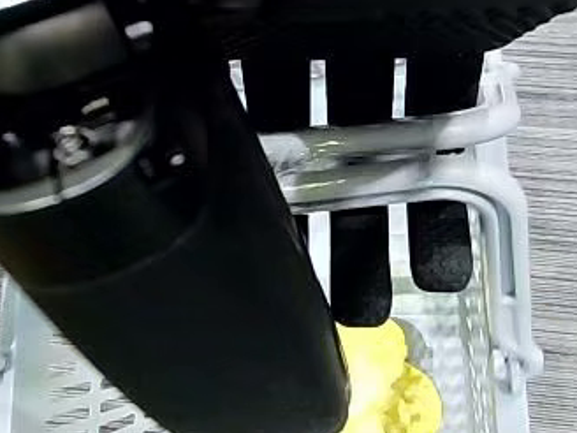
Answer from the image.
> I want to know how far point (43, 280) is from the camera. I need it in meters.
0.063 meters.
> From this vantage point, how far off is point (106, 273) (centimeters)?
6.2 centimeters.
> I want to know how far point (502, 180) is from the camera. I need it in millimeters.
118 millimeters.
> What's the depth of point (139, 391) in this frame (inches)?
3.1 inches.
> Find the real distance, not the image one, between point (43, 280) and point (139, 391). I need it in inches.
1.0 inches.
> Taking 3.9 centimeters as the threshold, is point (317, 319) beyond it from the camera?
Yep.
